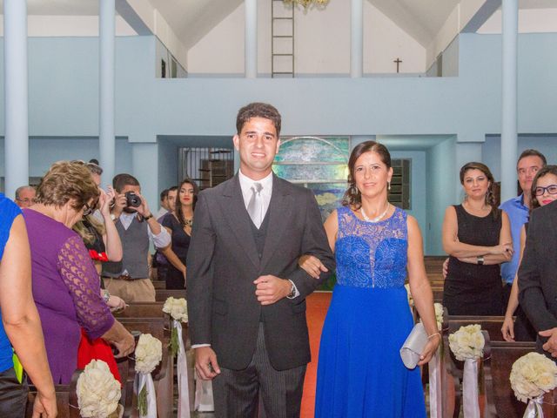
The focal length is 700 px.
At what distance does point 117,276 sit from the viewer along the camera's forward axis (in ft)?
17.5

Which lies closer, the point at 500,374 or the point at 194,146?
the point at 500,374

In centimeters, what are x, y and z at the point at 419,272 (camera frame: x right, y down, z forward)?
(62, 28, 308)

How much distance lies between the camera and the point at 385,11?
59.2 ft

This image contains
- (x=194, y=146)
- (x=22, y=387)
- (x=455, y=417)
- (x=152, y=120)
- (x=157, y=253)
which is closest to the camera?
(x=22, y=387)

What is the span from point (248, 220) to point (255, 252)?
131 millimetres

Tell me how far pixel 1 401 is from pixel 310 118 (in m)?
12.2

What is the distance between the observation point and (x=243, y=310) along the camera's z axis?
2.71 metres

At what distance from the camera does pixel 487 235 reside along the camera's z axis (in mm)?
4781

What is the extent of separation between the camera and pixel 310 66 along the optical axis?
728 inches

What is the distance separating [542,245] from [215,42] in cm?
1640

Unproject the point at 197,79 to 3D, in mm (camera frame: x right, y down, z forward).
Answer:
(-1622, -2577, 13961)

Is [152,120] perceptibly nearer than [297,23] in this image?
Yes

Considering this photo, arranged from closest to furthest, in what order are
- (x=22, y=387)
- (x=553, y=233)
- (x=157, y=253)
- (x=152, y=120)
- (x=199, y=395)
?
(x=22, y=387), (x=553, y=233), (x=199, y=395), (x=157, y=253), (x=152, y=120)

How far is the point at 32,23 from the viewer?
1512cm

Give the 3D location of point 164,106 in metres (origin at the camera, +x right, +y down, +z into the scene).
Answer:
(-2.26, -2.04, 13.95)

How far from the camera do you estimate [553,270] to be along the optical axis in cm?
288

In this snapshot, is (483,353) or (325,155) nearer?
(483,353)

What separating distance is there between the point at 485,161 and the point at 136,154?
24.5 ft

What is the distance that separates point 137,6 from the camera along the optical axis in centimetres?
1301

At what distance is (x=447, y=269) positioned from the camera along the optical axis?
498 cm

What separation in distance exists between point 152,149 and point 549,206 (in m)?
12.0

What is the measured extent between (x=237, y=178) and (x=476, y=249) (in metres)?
2.40
